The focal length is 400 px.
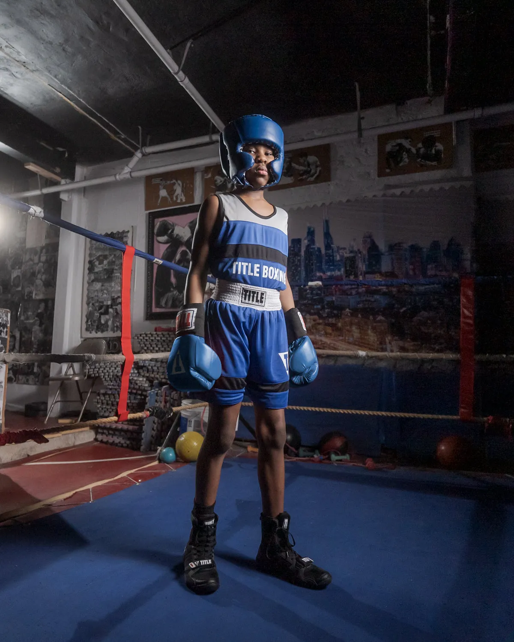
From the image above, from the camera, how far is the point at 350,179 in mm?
4078

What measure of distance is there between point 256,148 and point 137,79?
3318 millimetres

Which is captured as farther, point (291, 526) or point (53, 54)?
point (53, 54)

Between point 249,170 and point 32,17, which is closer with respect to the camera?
point 249,170

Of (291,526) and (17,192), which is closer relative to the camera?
(291,526)

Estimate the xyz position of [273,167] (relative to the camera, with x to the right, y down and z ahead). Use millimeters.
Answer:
(61, -552, 1425)

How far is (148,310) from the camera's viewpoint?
487 cm

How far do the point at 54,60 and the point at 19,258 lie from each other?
3.18 meters

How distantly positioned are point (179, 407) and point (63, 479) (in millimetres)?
885

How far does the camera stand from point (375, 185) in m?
3.96

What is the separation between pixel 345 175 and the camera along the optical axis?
4105 mm

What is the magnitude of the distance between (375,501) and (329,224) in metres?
2.74

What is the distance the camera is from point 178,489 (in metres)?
2.27

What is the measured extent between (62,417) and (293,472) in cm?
345

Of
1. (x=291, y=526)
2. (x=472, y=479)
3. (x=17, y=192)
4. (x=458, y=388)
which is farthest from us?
(x=17, y=192)

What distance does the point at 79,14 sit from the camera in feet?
10.5

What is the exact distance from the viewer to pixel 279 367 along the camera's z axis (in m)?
1.35

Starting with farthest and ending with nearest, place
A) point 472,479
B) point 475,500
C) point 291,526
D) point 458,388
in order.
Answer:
point 458,388
point 472,479
point 475,500
point 291,526

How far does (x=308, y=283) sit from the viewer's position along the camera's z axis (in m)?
4.02

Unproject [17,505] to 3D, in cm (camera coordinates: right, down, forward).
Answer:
(-128, 99, 211)

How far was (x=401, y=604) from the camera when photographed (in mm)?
1154

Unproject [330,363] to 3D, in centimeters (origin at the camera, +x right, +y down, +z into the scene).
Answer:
(67, 39, 361)

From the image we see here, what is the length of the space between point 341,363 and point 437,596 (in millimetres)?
2457
